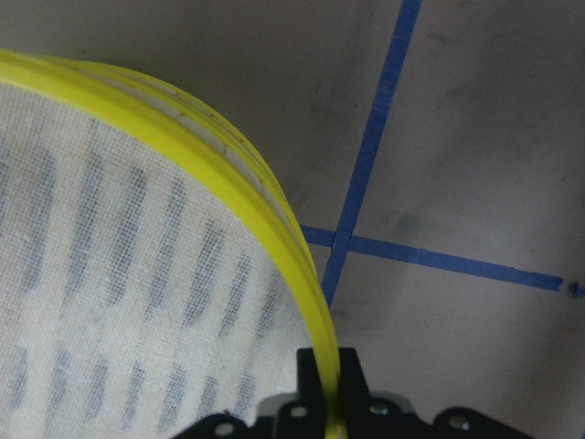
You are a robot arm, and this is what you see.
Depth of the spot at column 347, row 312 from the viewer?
Approximately 264 millimetres.
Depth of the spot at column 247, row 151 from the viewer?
Approximately 175 millimetres.
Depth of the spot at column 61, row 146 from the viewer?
Approximately 130 millimetres.
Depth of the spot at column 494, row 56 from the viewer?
Approximately 229 millimetres.
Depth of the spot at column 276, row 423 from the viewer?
Approximately 108 millimetres.
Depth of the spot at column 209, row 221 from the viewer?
Approximately 144 millimetres.
